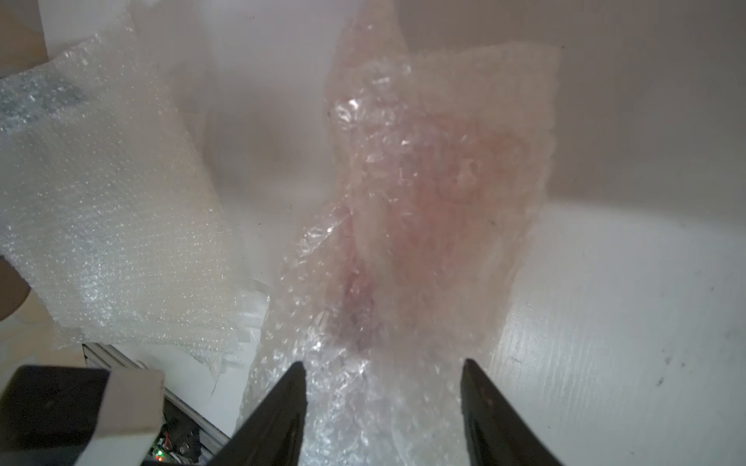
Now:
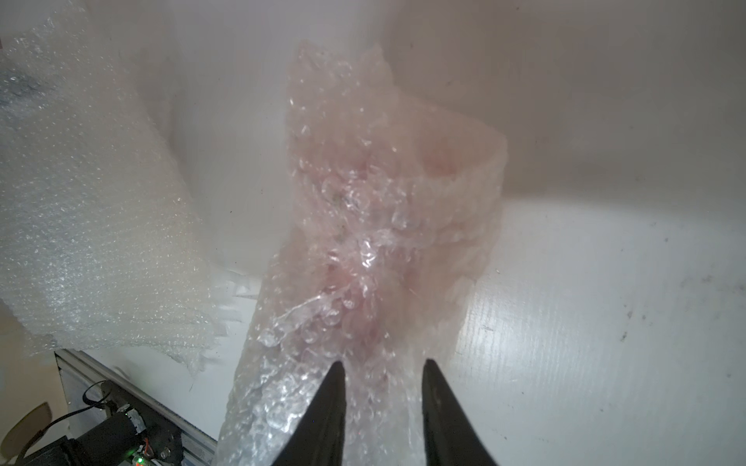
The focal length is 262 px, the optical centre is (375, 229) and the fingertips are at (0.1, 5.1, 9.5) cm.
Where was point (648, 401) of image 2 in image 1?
[684, 450]
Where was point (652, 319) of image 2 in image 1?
[692, 367]
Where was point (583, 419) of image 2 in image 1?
[612, 461]
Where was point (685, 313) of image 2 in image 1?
[727, 366]
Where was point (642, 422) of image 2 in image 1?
out of view
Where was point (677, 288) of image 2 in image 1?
[721, 339]
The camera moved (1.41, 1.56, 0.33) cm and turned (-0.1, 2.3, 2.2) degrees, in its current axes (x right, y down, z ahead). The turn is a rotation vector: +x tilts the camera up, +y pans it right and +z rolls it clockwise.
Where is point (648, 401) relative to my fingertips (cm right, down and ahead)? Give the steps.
In image 1: (684, 450)
Lens distortion: small, but non-square pixels can throw off triangulation
Estimated depth ≈ 14.4 cm
Right of the camera ≈ 15.1 cm
Down from the camera ≈ 8.9 cm
From the fingertips = (right, down, depth) - fingertips = (15.1, 8.9, 14.4) - (0.1, 5.1, 9.5) = (15.0, 3.8, 4.9) cm
Between the fingers? no
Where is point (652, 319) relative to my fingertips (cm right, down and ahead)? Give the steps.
In image 1: (692, 367)
Lens distortion: small, but non-square pixels can throw off triangulation
Estimated depth ≈ 13.7 cm
Right of the camera ≈ 14.6 cm
Down from the camera ≈ 4.4 cm
From the fingertips = (right, down, depth) - fingertips = (14.6, 4.4, 13.7) - (0.1, 5.1, 9.5) = (14.5, -0.7, 4.2) cm
Between the fingers? no
